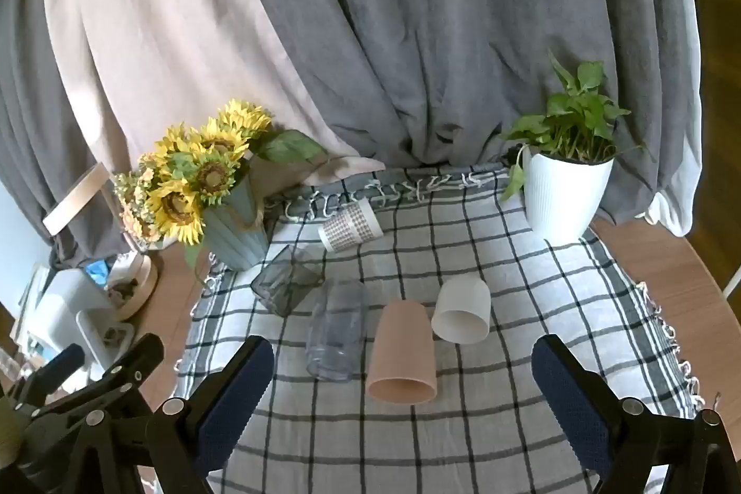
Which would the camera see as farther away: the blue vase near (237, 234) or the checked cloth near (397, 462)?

The blue vase.

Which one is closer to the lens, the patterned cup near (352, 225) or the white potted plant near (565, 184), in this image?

The white potted plant.

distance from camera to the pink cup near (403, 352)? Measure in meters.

0.313 m.

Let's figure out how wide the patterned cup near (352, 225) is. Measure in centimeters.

5.9 cm.

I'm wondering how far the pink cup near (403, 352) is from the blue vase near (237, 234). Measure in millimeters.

338 mm.

